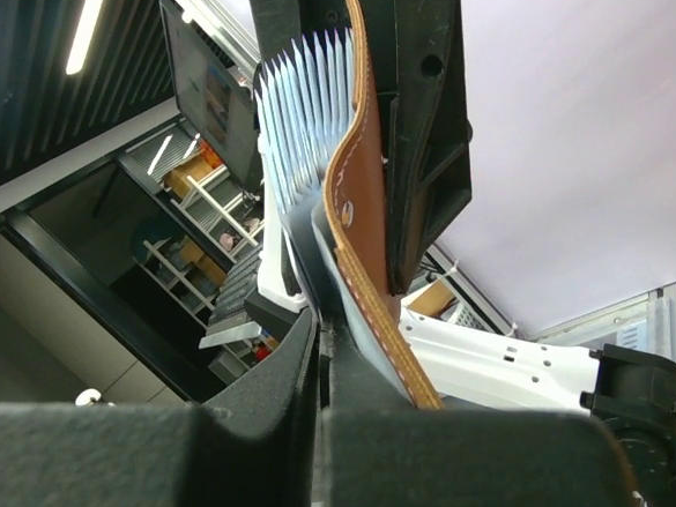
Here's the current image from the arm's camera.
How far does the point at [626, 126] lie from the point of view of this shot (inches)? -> roughly 21.8 in
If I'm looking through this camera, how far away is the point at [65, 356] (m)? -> roughly 4.124 m
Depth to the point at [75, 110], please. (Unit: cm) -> roughly 384.6 cm
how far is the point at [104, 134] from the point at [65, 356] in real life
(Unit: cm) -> roughly 192.7 cm
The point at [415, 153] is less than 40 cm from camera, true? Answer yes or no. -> yes
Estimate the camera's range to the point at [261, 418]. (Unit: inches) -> roughly 2.8 in
